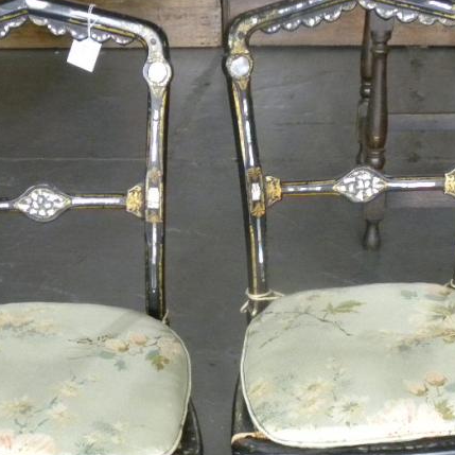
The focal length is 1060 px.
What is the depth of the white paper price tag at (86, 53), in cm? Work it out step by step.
Edges: (89, 37), (78, 68)
True span ≈ 4.6 cm
Span in pixels = √((89 − 78)² + (68 − 37)²) = 33 px
Distance = focal length × true span ÷ span in pixels = 1060 × 4.6 ÷ 33 = 147.8 cm
